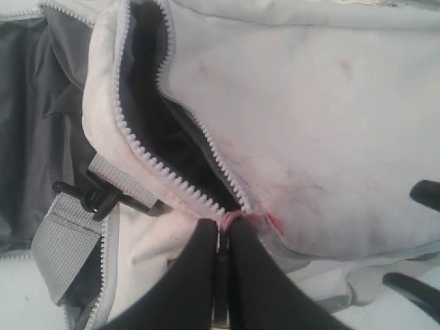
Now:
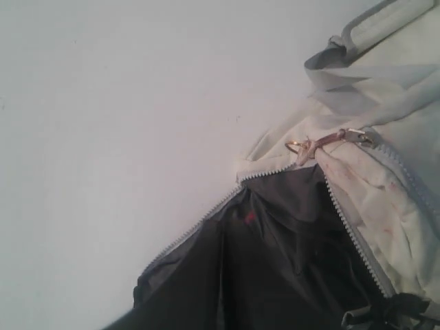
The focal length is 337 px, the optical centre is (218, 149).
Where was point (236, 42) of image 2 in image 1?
out of view
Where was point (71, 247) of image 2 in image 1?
out of view
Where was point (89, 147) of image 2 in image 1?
out of view
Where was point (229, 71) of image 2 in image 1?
out of view
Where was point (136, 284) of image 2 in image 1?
out of view
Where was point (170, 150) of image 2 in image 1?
out of view
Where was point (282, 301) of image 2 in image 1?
on the gripper
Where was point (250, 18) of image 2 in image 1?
out of view
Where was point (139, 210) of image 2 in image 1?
out of view
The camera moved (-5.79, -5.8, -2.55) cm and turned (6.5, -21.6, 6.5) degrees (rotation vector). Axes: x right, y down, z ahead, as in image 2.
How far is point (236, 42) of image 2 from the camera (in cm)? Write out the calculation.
In image 1: out of view, so can't triangulate
Depth by eye ≈ 44.6 cm
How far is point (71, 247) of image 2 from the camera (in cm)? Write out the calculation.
In image 1: out of view, so can't triangulate
Depth by eye ≈ 39.0 cm
